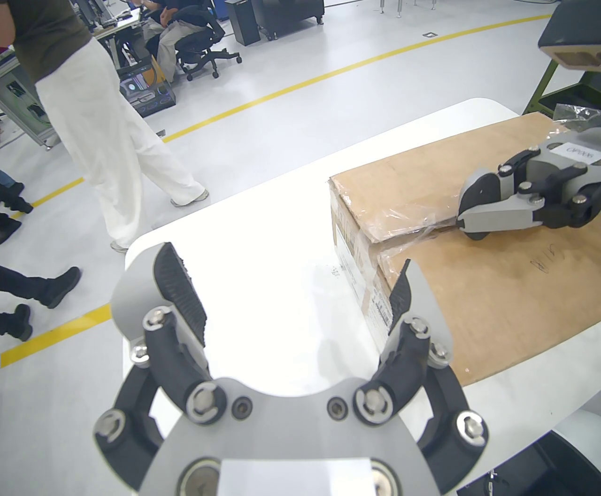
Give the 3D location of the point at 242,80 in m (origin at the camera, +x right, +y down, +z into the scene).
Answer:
(-0.559, -1.954, 2.494)

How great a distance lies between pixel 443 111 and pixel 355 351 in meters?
0.618

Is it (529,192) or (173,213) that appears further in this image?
(173,213)

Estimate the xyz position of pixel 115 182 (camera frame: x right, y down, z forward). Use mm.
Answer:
(-911, -356, 1116)

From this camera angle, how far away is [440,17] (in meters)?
2.604

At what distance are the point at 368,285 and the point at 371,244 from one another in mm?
59

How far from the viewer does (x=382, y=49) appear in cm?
231.1

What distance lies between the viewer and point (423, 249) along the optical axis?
20.7cm

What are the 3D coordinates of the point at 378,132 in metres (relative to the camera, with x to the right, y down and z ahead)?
(0.625, -0.858, 1.591)

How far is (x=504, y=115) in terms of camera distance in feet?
1.643

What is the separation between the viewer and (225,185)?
5.195ft

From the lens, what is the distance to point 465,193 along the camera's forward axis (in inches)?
7.24

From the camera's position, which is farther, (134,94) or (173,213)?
(134,94)

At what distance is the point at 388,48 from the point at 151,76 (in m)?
2.560

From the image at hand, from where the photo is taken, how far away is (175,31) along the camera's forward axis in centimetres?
226.6

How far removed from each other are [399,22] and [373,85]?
5.879 feet

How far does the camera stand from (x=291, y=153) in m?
1.635

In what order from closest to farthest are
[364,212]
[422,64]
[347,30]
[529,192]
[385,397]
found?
[385,397] → [529,192] → [364,212] → [422,64] → [347,30]

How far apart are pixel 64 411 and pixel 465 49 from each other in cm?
417.5

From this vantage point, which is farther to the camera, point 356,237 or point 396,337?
point 356,237

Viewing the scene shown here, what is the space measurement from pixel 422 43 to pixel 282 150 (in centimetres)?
218.1

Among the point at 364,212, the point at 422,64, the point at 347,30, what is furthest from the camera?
the point at 347,30

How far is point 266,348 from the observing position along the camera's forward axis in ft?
1.152
